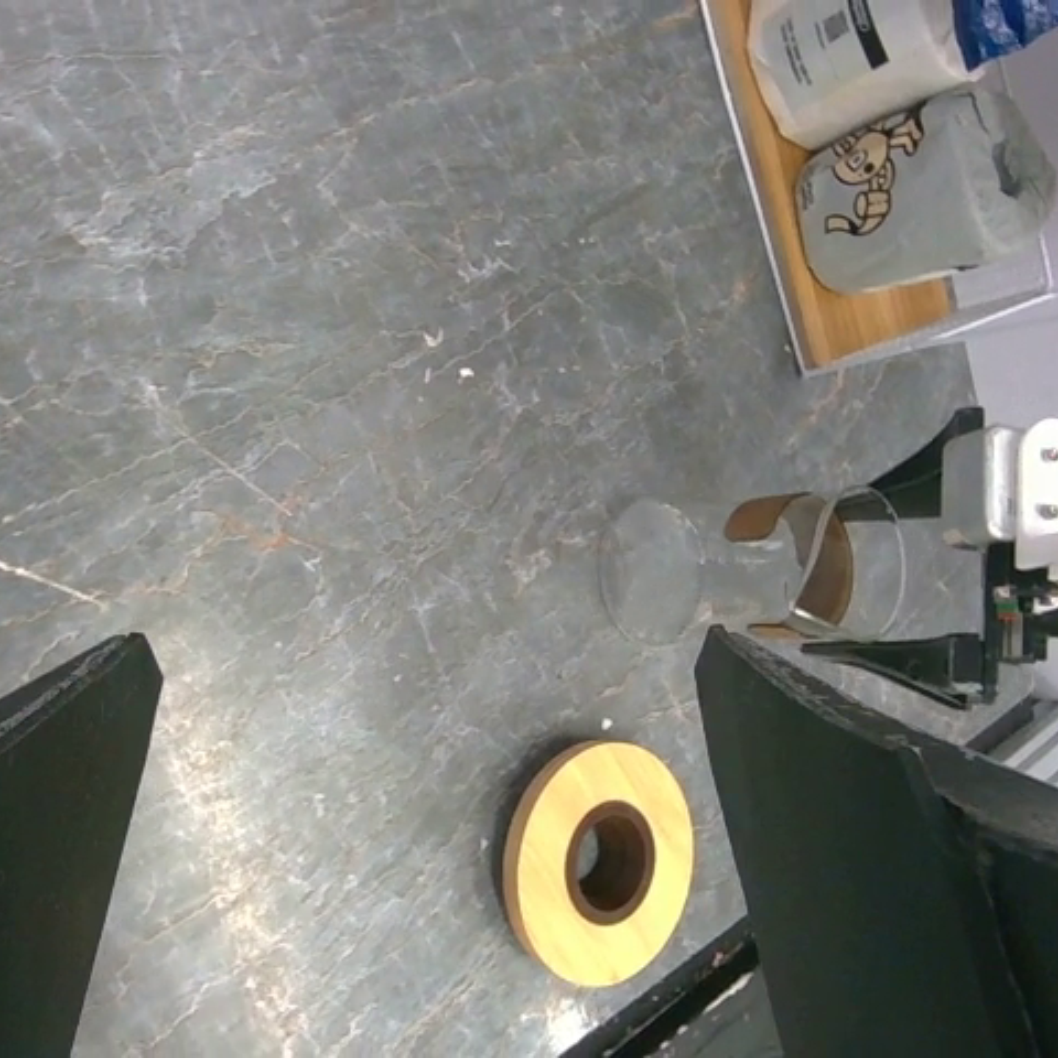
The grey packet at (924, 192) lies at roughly 56 centimeters from the camera.
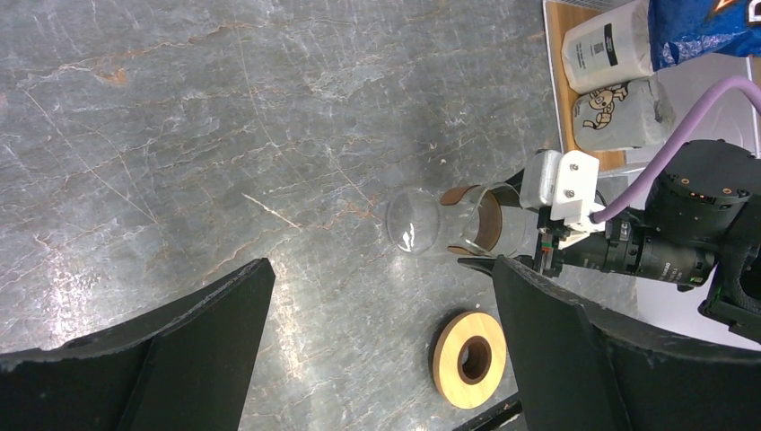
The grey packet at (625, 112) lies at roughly 58 centimeters from the camera.
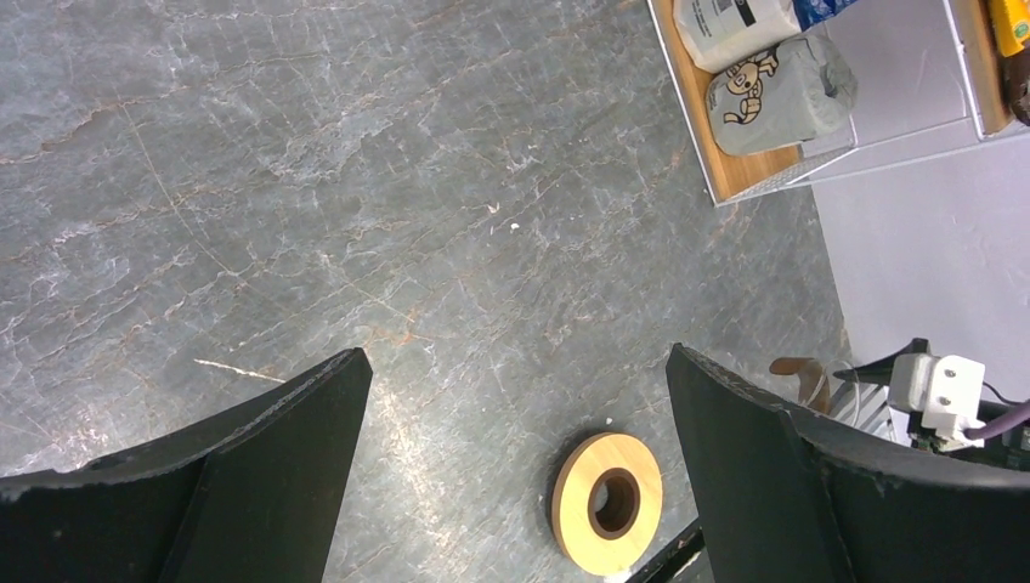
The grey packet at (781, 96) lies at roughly 52 centimeters from the camera.
